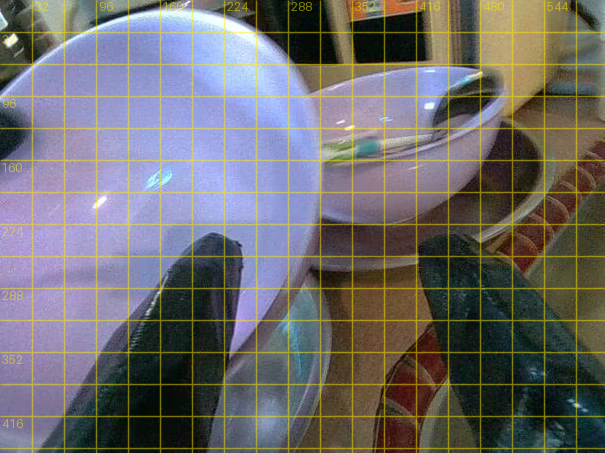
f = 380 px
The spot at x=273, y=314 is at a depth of 10 centimeters.
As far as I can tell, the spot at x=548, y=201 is 22 centimeters from the camera.
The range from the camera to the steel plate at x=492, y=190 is 21 centimeters.
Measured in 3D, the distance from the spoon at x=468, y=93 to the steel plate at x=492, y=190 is 6 centimeters.
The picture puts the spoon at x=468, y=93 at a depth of 23 centimeters.
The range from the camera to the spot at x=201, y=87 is 15 centimeters.
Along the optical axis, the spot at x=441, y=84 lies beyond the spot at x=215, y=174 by 10 centimeters.
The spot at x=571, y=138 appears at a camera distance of 27 centimeters.
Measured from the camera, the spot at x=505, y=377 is 6 centimeters away.
